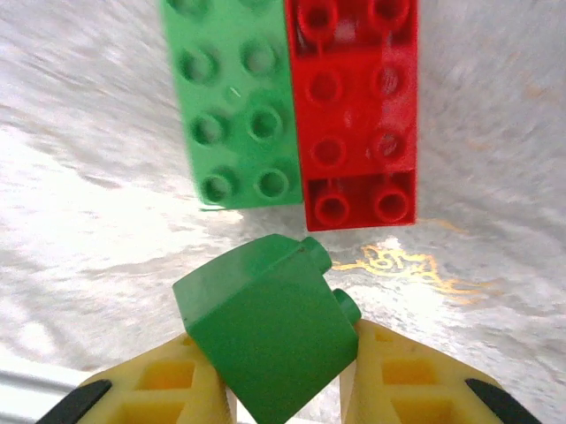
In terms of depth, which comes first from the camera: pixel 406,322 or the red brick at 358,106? The red brick at 358,106.
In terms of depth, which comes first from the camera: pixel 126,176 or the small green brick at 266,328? The small green brick at 266,328.
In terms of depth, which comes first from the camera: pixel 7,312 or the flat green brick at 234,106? The flat green brick at 234,106.
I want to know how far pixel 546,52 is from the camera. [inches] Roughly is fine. 4in.
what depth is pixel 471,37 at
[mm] 98mm.
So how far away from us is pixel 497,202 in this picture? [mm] 113mm.
